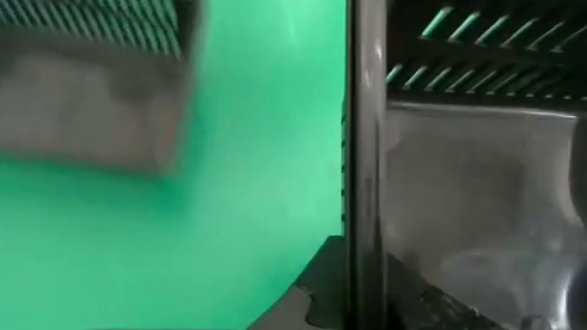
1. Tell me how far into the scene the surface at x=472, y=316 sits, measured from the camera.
It's about 5.9 centimetres away.
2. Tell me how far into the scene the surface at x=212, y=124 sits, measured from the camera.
It's about 25.9 centimetres away.
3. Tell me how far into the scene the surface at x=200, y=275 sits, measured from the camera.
It's about 22.2 centimetres away.
